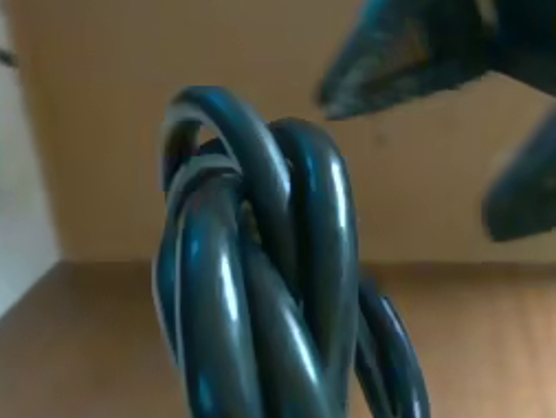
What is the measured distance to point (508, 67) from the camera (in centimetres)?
27.1

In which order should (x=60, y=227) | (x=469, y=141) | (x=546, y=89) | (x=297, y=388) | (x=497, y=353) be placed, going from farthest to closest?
(x=60, y=227), (x=469, y=141), (x=497, y=353), (x=546, y=89), (x=297, y=388)

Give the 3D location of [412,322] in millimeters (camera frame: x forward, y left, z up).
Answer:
(845, -161, -135)

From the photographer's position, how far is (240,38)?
91.4 centimetres

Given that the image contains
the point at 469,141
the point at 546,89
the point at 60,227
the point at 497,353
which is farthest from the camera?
the point at 60,227

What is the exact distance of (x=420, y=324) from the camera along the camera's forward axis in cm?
83.8

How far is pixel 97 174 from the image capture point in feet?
3.419

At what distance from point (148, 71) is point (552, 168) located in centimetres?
83.6

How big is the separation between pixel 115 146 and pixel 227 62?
20.9cm

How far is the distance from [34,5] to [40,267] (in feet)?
1.189

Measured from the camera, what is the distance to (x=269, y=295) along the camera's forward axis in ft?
0.241

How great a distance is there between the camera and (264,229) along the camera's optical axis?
0.081 metres

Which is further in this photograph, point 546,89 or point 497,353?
point 497,353

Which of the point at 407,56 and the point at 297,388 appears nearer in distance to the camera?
the point at 297,388

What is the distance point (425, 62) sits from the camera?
0.271 meters

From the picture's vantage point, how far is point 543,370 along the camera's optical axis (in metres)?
0.732

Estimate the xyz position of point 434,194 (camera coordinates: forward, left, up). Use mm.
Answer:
(940, -209, 19)

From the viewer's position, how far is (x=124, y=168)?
1027 millimetres

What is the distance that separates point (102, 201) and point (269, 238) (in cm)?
100.8

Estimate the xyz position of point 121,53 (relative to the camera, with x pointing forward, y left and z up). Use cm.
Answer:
(95.9, 20.3, 20.4)

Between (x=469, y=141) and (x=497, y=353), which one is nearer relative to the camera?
(x=497, y=353)

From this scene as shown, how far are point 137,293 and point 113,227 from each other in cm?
13.5

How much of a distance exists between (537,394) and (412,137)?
0.364m
